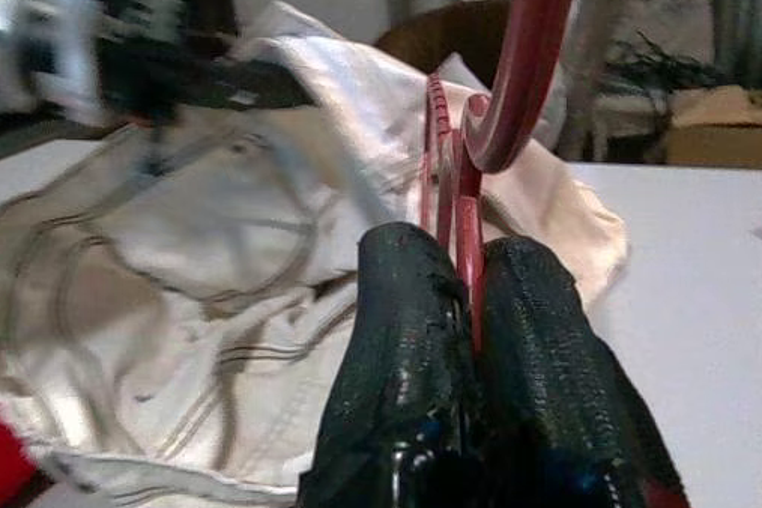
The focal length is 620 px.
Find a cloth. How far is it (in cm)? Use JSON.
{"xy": [152, 325], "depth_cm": 40.5}
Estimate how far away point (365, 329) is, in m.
0.070
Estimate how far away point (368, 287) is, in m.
0.078
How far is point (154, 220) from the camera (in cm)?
40.9
